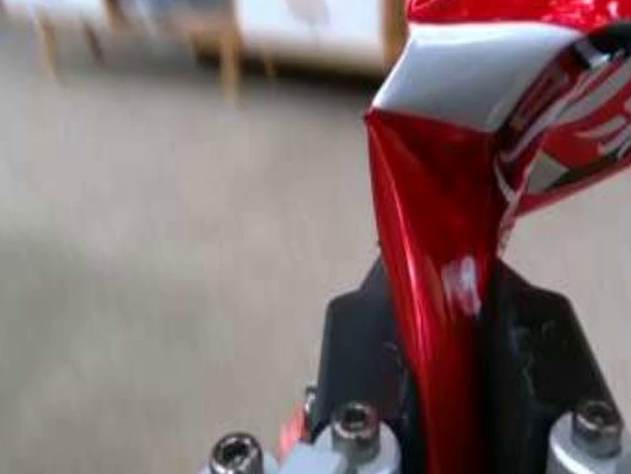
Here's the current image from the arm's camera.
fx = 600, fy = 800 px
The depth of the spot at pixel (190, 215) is 44.2 in.
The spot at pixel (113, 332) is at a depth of 34.0 in.
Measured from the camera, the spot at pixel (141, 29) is 81.6 in away.
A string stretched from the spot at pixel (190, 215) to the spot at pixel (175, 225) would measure 1.5 in.
